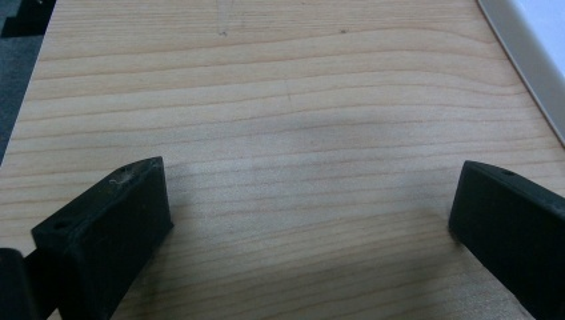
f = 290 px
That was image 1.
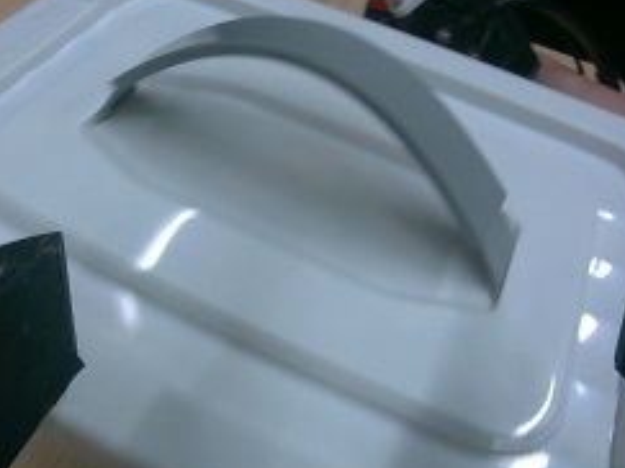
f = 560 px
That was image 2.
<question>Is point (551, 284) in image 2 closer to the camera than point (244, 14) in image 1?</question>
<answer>Nope.</answer>
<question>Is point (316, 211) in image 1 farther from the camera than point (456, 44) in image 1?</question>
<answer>Nope.</answer>
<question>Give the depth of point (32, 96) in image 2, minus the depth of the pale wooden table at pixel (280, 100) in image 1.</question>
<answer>2.4 inches.</answer>
